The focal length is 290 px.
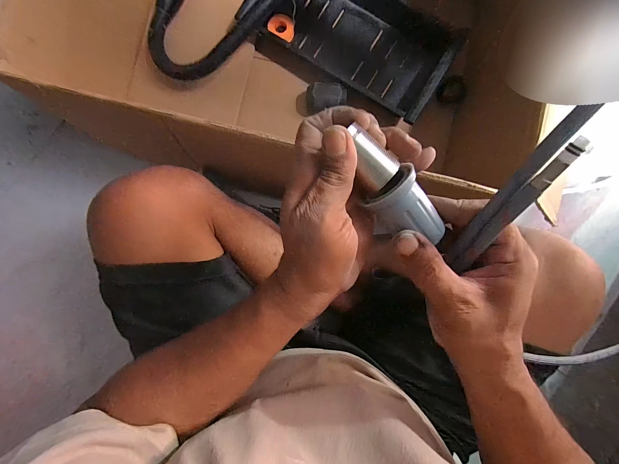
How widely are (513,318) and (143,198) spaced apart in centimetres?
36.0

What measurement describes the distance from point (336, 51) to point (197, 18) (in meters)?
0.385

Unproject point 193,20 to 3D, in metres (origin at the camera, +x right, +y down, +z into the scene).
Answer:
(-0.286, -0.520, 0.713)

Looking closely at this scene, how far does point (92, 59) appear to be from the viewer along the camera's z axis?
1.654 feet

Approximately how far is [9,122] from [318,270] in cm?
75.3

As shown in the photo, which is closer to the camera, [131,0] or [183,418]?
[183,418]

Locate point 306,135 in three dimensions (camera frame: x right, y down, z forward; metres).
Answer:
(-0.002, -0.072, 0.217)

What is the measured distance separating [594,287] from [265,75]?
0.639 m

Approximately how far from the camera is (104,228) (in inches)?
12.51

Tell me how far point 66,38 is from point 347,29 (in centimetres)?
49.5

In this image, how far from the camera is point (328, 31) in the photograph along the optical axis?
60.2 centimetres

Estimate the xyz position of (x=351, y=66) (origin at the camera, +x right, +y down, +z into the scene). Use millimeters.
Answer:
(85, -340, 594)

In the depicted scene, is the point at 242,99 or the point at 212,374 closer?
the point at 212,374

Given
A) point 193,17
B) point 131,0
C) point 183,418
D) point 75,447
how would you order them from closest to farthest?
point 75,447
point 183,418
point 131,0
point 193,17

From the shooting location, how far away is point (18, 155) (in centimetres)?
58.6

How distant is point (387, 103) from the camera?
22.86 inches

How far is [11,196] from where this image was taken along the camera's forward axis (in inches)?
23.16

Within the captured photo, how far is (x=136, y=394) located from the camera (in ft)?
0.772

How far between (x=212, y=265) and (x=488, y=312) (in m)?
0.284

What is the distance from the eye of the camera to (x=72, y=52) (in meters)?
0.467

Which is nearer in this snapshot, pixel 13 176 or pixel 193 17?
pixel 13 176

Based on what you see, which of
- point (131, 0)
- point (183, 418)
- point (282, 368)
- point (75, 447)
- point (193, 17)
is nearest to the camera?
point (75, 447)

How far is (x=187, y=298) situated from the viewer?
1.092 ft
